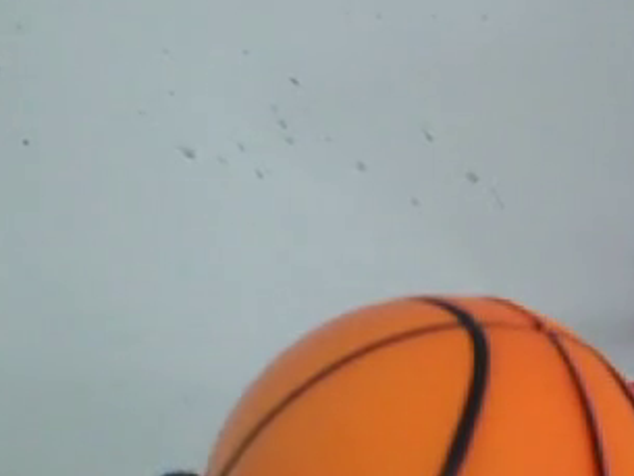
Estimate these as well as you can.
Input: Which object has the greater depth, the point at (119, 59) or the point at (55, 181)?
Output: the point at (55, 181)
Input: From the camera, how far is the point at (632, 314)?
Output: about 8.3 inches
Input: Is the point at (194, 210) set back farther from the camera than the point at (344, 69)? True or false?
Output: true
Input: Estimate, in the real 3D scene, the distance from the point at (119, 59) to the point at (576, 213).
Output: about 4.8 inches
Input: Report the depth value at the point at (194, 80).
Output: about 9.7 inches
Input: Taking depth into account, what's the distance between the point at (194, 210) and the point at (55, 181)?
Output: about 2.3 inches
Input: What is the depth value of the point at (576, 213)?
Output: about 7.9 inches
